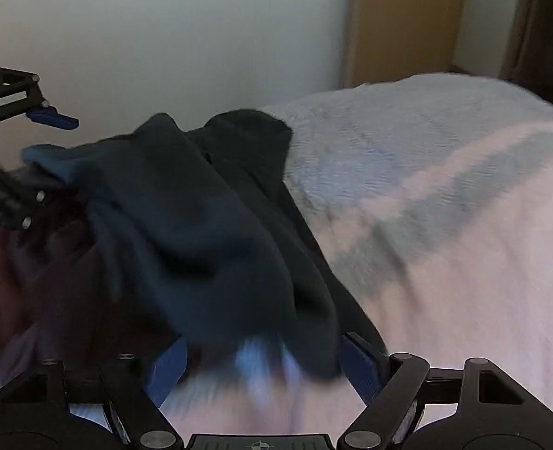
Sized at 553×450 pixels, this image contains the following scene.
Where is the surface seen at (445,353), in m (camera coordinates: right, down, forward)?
(0.123, 0.090, 0.216)

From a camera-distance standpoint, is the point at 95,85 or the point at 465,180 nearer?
the point at 465,180

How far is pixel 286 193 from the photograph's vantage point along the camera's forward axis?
1.026 ft

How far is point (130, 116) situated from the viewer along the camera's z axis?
97.8 centimetres

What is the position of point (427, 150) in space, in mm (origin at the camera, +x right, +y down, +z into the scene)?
(168, -85, 356)

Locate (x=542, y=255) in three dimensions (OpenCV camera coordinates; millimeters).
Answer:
(266, 23, 271)

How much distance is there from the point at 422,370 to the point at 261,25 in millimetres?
1095

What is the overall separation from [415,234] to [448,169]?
10.7 centimetres

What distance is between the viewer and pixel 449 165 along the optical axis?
343 millimetres

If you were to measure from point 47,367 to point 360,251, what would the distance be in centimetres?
24.3

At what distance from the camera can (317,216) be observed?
300 millimetres

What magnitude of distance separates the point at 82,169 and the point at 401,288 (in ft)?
0.960

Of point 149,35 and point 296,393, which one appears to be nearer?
point 296,393

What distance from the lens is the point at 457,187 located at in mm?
323

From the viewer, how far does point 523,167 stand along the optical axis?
1.139 ft

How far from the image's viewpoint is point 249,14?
0.910 meters

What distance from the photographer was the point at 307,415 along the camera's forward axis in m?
0.193

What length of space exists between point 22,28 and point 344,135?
35.03 inches

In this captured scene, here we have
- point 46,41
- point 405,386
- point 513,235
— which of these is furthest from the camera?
point 46,41

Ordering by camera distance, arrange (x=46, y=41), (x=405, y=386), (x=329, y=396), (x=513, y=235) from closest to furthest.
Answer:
(x=405, y=386), (x=329, y=396), (x=513, y=235), (x=46, y=41)

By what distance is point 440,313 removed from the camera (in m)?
0.237

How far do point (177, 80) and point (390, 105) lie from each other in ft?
2.516

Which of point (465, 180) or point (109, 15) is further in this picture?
point (109, 15)
